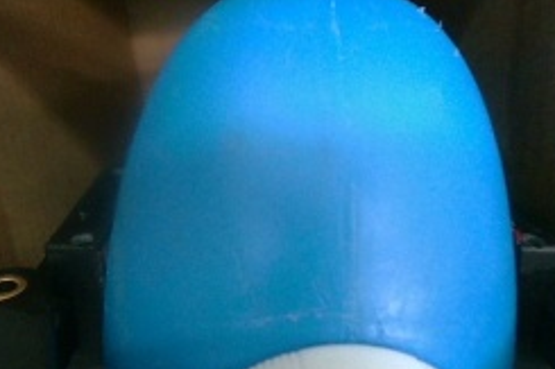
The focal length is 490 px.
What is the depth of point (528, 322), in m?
0.078
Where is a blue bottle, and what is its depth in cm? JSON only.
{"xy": [311, 204], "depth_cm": 6.5}
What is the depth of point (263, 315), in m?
0.062
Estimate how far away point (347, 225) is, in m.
0.065
